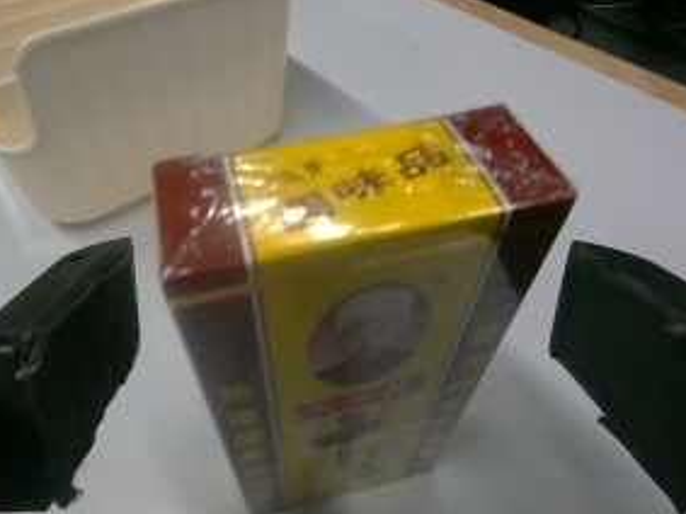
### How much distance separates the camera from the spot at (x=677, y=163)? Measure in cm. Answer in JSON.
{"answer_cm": 27.7}

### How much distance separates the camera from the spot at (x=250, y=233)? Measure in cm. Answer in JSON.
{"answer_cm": 7.1}

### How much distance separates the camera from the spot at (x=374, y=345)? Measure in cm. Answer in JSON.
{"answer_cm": 9.5}

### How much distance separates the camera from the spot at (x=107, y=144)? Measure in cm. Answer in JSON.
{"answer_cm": 20.2}

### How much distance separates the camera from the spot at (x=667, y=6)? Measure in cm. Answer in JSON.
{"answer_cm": 164.7}

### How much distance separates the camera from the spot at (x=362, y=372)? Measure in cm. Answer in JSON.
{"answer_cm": 10.2}

